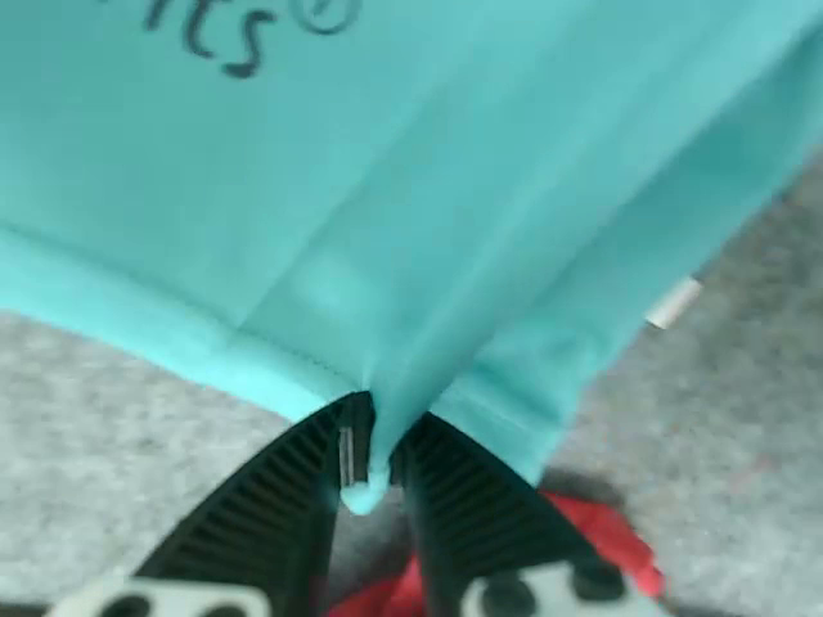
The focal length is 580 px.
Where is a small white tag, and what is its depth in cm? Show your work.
Position in the image: (671, 305)
Edge pixels: (653, 324), (696, 281)
Apparent span = sqrt((696 - 653)^2 + (324 - 281)^2) = 61 px
Real span: about 1.4 cm
Distance = focal length * real span / apparent span = 580 * 1.4 / 61 = 13.3 cm
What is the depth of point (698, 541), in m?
0.177
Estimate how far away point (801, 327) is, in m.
0.147
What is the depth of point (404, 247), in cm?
13.1
